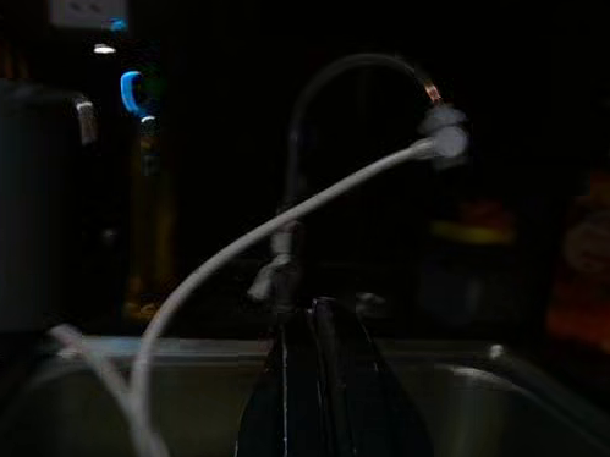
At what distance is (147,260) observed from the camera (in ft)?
1.74

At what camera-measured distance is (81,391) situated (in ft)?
1.51

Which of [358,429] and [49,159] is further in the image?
[49,159]

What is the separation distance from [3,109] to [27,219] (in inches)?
3.91

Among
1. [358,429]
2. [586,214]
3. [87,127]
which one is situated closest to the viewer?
[358,429]

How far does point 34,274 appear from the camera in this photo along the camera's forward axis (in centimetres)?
46.0

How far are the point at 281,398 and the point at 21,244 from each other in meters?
0.46

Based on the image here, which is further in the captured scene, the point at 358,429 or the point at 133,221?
the point at 133,221

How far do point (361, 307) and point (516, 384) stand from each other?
187 mm

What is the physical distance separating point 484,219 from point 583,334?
0.537ft

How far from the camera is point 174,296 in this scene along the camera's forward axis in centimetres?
40.2

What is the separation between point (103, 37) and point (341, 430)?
1.907 feet

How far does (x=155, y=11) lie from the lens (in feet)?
1.80

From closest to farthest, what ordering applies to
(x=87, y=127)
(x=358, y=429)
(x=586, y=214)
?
(x=358, y=429)
(x=87, y=127)
(x=586, y=214)

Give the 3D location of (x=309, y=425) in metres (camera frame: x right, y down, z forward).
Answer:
(0.001, 0.028, 0.069)

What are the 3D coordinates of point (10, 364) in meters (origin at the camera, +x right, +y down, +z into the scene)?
(-0.262, 0.121, 0.419)

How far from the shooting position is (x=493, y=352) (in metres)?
0.58

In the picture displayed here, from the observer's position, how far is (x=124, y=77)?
54.7 centimetres

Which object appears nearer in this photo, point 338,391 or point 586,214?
point 338,391

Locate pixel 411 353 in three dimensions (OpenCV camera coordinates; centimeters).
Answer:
(12.0, 14.2, 56.2)

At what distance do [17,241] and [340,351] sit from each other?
45.5 cm

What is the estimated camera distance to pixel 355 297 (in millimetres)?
622

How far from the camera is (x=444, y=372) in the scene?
1.808 ft
